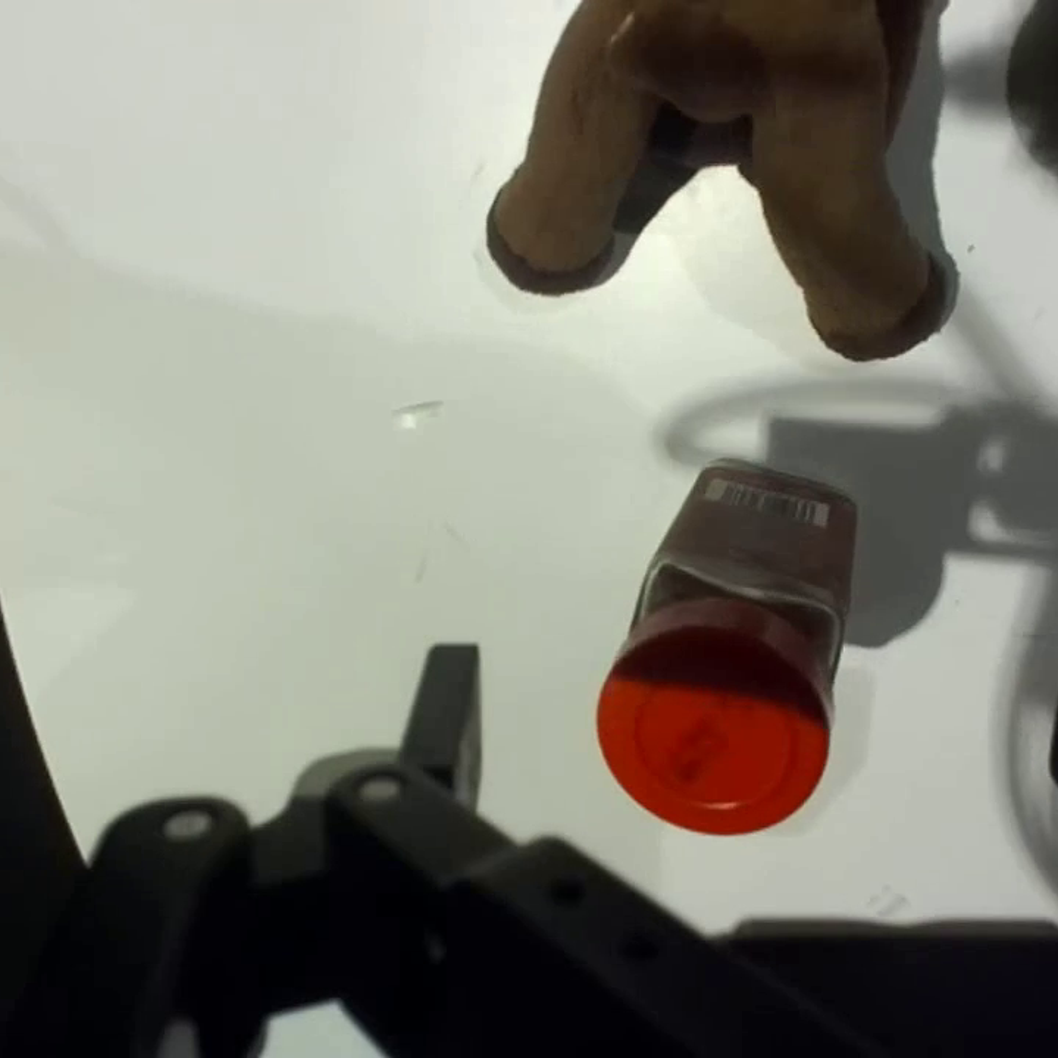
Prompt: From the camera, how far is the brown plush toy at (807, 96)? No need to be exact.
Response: Maybe 20cm.

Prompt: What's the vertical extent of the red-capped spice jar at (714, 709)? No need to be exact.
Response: I'd say 11cm.

